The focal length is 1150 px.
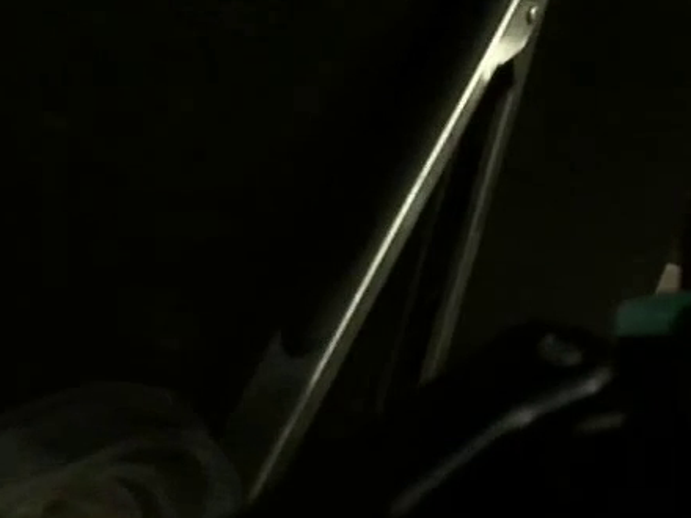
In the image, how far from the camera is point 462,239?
31.6 cm

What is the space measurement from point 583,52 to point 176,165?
0.572 ft

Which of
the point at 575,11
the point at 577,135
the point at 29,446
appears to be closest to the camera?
the point at 29,446

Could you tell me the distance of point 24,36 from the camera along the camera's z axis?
0.691 ft

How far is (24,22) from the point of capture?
0.209 meters

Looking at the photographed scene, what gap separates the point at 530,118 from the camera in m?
0.358

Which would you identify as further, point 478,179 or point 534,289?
point 534,289

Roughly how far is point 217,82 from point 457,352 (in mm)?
151

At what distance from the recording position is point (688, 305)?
13.0cm

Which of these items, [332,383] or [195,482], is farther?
[332,383]

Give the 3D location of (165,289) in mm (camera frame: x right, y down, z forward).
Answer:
(-37, 6, 259)

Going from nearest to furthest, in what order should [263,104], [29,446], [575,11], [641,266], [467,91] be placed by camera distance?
[29,446], [263,104], [467,91], [575,11], [641,266]

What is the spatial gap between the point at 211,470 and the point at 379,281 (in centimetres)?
11.2

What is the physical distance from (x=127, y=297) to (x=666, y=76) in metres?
0.257

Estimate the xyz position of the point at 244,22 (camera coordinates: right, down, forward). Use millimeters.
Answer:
(-21, -51, 250)

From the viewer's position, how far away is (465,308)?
36.4 centimetres

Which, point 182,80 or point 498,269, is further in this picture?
point 498,269

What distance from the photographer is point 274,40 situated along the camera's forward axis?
25.9cm

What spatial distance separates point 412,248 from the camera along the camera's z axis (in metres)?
0.312

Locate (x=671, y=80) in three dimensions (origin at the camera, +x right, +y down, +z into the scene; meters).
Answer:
(0.127, -0.069, 0.436)

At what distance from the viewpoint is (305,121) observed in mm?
277

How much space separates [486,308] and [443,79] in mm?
103

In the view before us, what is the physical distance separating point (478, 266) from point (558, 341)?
24.4 cm
